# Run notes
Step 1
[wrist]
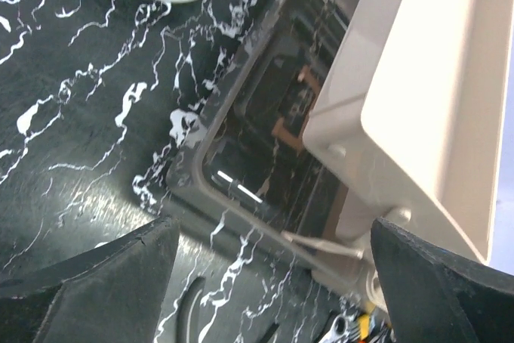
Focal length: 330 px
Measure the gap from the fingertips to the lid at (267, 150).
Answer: 27.4 centimeters
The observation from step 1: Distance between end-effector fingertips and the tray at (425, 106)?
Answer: 20.5 centimeters
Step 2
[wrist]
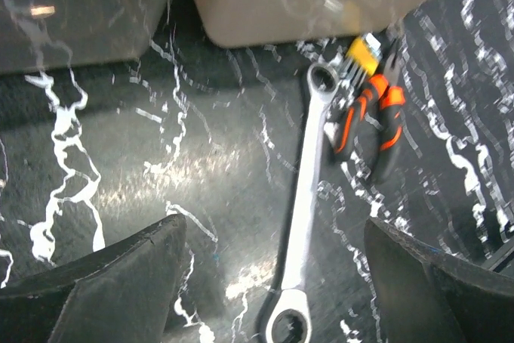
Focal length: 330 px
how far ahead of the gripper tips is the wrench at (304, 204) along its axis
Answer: 6.7 centimeters
